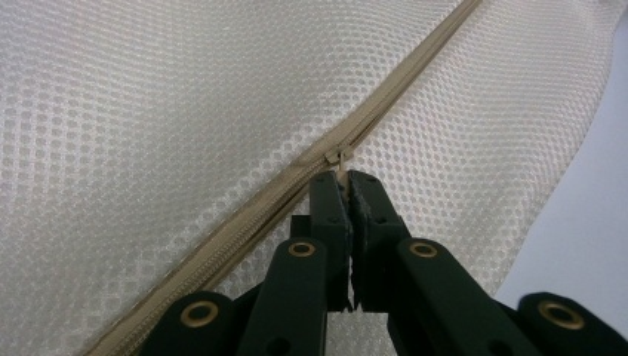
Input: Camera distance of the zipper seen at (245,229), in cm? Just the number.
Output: 9.6
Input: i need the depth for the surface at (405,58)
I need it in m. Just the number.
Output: 0.157
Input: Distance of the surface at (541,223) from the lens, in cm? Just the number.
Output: 14.1
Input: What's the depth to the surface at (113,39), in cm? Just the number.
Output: 13.2
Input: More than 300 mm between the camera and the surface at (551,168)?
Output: No
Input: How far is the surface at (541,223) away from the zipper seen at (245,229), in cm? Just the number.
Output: 13.0
